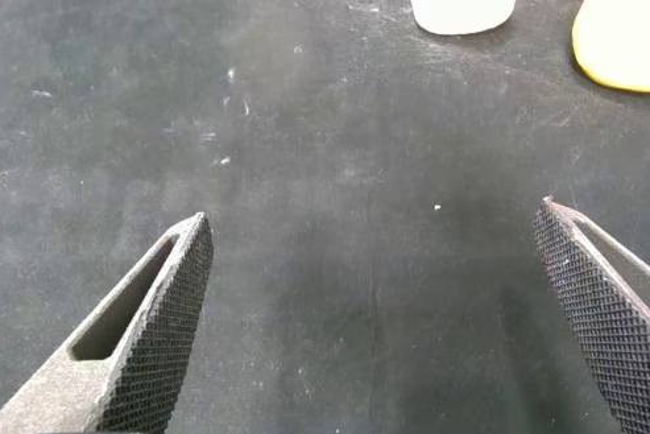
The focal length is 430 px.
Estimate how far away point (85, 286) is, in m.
0.200
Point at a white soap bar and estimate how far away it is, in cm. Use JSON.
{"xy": [480, 20], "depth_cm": 25.6}
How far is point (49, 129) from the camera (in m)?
0.230
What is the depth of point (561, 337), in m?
0.190
